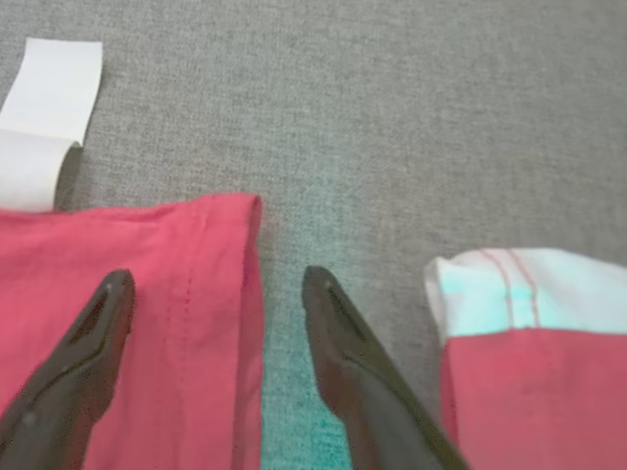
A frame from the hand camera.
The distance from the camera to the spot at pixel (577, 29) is 182 mm.
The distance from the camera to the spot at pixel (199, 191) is 119 mm.
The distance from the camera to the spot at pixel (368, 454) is 73 mm.
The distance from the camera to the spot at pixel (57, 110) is 117 mm.
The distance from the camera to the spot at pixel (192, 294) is 100 mm.
